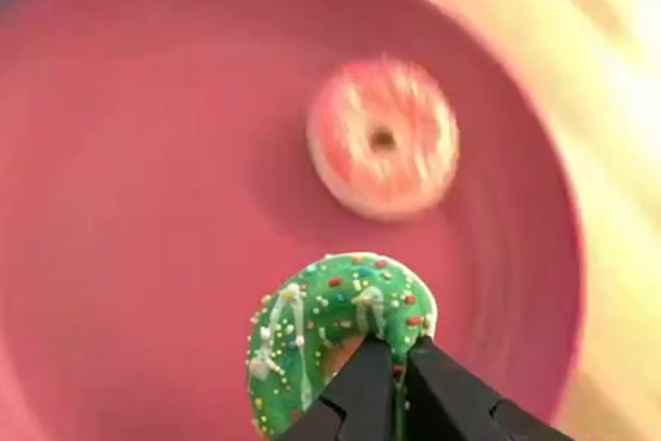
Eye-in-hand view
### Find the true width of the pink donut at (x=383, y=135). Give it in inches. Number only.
1.8

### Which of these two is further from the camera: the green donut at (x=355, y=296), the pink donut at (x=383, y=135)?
pink donut

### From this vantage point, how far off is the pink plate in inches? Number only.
5.9

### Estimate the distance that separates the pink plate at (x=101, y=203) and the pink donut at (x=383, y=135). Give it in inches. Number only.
3.4

